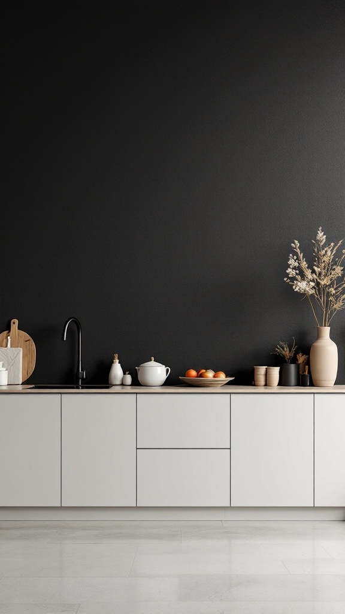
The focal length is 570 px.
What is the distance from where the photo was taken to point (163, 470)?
11.3 ft

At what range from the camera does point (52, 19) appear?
159 inches

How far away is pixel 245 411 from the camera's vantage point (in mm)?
3484

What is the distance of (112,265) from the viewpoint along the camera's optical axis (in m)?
3.98

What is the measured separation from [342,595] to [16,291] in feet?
8.90

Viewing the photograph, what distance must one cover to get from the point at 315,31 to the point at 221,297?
78.4 inches

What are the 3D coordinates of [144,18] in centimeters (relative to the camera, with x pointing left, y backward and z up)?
(20, -405, 203)

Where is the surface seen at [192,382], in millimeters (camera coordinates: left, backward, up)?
(-127, -3641, -480)

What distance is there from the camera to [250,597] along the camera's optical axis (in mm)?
2480

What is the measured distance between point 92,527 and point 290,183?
260 cm

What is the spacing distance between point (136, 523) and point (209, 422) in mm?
751

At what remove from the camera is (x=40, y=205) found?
13.2ft

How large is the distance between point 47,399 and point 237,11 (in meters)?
2.96

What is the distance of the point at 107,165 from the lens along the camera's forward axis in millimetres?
4016

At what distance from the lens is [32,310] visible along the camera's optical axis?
13.0 ft

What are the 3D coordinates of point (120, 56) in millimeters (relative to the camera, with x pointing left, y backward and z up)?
(364, -4039, 1758)

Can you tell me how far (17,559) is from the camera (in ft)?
9.52

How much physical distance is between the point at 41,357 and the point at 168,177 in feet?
5.00
